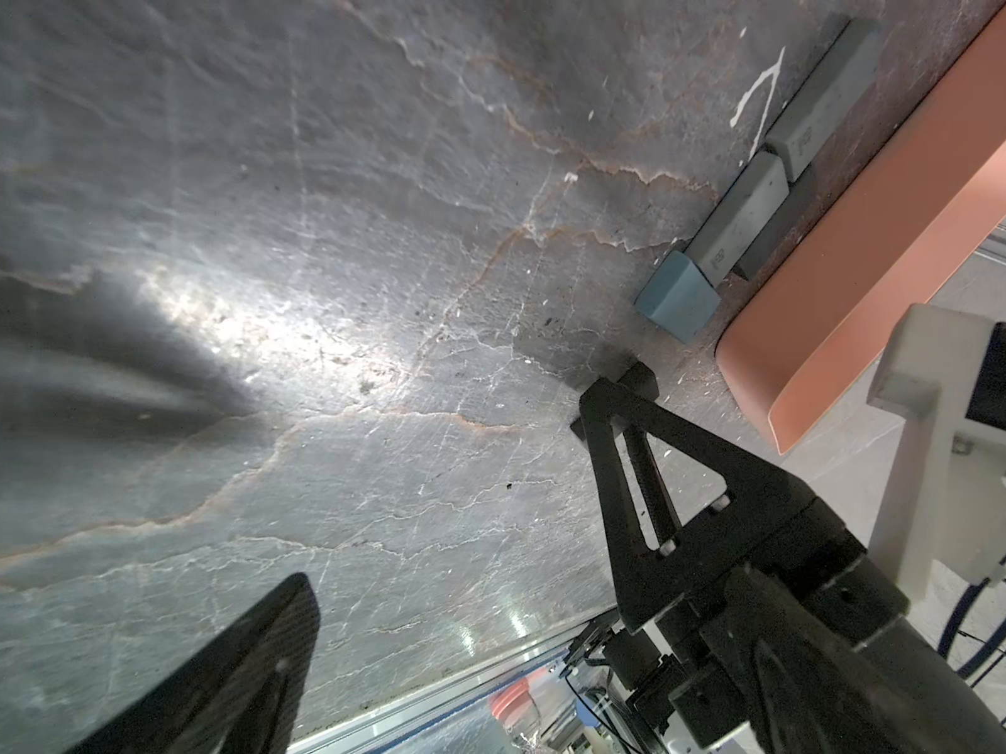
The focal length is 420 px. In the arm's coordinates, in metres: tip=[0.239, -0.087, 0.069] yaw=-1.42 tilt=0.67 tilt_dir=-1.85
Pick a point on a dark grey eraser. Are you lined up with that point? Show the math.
Dark grey eraser: at (842, 76)
Spot straight below the gripper: (412, 425)
Offset right in the picture ~ 0.165 m
Offset up in the picture ~ 0.073 m
Picture right, in the arm's axes = (cos(yaw), sin(yaw)) = (cos(-1.42), sin(-1.42)) = (0.150, -0.989)
Picture up, in the arm's axes = (-sin(yaw), cos(yaw)) = (0.989, 0.150)
Move = offset right * picture right + offset up * picture up = 0.165 * (0.150, -0.989) + 0.073 * (0.989, 0.150) = (0.097, -0.152) m
Target = tip + move = (0.239, -0.087) + (0.097, -0.152) = (0.336, -0.239) m
Distance to move = sqrt(0.097**2 + (-0.152)**2) = 0.180 m
Lined up (within 0.02 m)? 0.180 >= 0.02, so no
